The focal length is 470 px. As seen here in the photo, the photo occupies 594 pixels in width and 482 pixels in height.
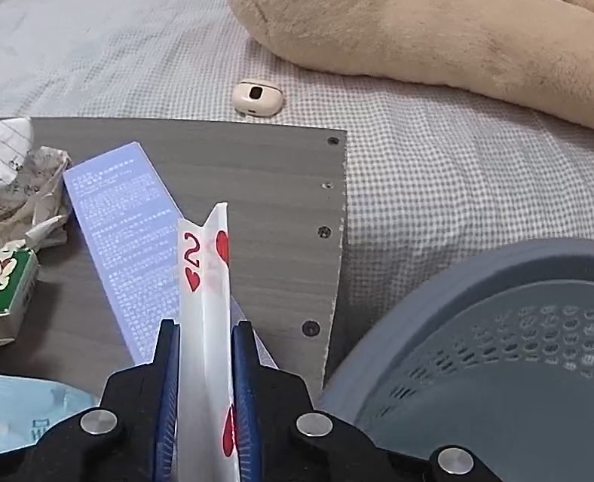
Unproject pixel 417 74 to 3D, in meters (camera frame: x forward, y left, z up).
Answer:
(0.461, -0.134, 0.173)

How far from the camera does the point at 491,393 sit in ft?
0.869

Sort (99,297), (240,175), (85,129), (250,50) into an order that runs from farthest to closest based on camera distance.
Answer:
(250,50) → (85,129) → (240,175) → (99,297)

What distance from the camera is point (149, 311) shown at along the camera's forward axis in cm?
16.6

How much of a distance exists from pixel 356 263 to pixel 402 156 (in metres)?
0.113

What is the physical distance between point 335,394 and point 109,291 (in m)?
0.094

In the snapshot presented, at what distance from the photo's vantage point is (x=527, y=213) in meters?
0.399

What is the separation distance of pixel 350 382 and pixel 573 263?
0.404ft

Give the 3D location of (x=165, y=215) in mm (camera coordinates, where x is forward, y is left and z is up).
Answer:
(195, 57, 11)

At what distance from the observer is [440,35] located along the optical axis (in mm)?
419

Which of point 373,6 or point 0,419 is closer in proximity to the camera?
point 0,419

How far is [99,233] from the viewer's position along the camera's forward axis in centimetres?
18.8

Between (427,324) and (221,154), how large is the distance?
0.158 m

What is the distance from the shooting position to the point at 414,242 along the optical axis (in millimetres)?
393

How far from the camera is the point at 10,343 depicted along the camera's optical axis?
185 millimetres

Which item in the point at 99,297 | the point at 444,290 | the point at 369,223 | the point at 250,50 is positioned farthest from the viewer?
the point at 250,50

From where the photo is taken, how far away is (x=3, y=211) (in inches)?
7.79

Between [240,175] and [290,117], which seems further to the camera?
[290,117]

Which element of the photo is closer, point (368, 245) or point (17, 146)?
point (17, 146)

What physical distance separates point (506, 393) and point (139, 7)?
0.705m

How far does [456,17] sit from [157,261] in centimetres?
39.4

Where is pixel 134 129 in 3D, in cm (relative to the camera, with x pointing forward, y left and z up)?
(28.2, 10.4, 7.3)

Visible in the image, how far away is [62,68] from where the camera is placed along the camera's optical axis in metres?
0.523
